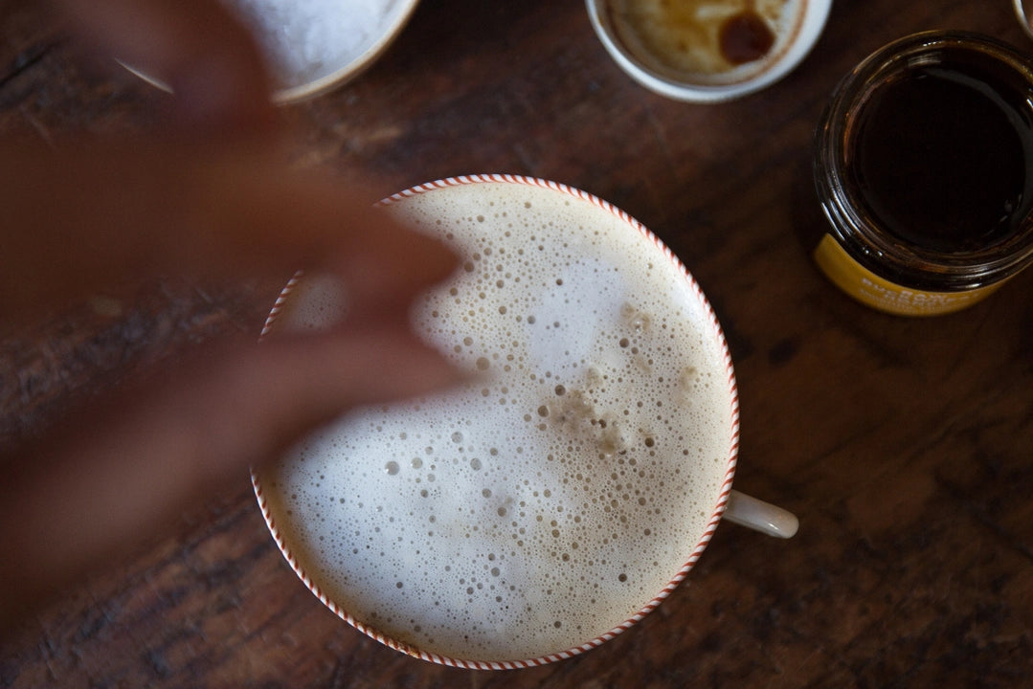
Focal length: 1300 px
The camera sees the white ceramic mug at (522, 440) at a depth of 12.8 in.
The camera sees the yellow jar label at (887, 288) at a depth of 12.8 in.
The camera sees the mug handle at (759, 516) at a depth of 12.5 in.
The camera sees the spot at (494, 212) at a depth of 12.9 in.
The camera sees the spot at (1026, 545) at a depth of 13.6 in.
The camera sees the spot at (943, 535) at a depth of 13.7 in.
